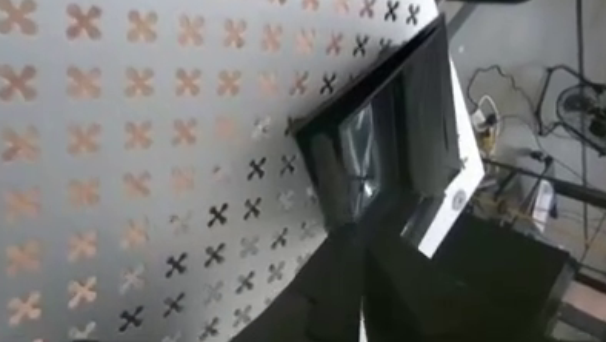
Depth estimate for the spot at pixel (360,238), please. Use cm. approx. 9.4cm
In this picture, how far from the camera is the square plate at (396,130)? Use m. approx. 0.152m
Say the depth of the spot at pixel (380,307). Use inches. approx. 3.4in
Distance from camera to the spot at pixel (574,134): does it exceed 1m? yes
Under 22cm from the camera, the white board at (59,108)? yes
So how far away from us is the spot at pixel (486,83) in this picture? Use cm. approx. 225.2cm
